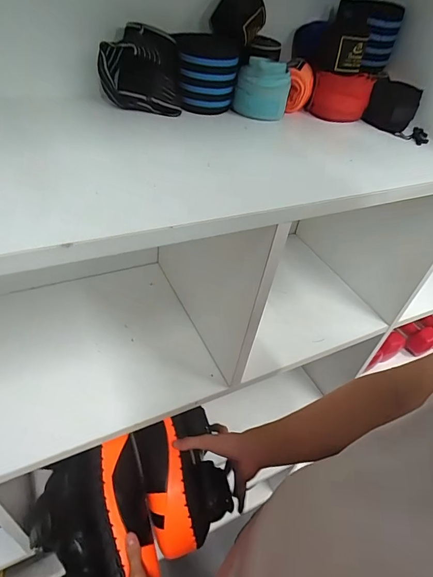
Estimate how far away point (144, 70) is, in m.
0.416
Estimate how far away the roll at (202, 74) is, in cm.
49.2
